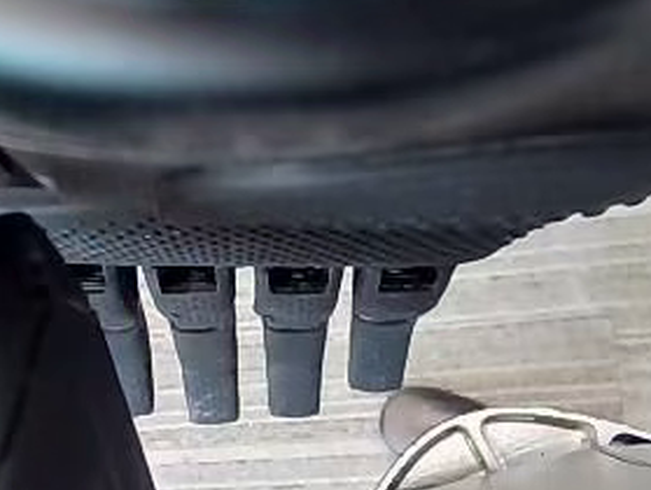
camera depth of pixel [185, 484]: 65.2 cm
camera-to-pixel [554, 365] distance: 60.3 cm
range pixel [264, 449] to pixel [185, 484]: 9.0 cm
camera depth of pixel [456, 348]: 61.8 cm
